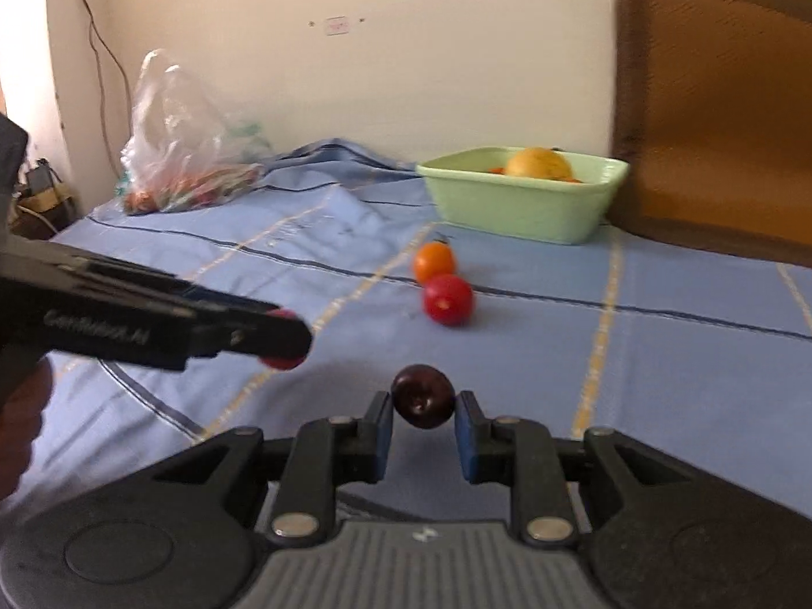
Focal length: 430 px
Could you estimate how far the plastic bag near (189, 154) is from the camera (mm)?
Roughly 486 mm.

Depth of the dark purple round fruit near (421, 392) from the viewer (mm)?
Roughly 134 mm.

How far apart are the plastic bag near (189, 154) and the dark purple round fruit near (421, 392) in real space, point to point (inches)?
Roughly 20 in.

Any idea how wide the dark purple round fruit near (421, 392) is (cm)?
Roughly 2 cm.

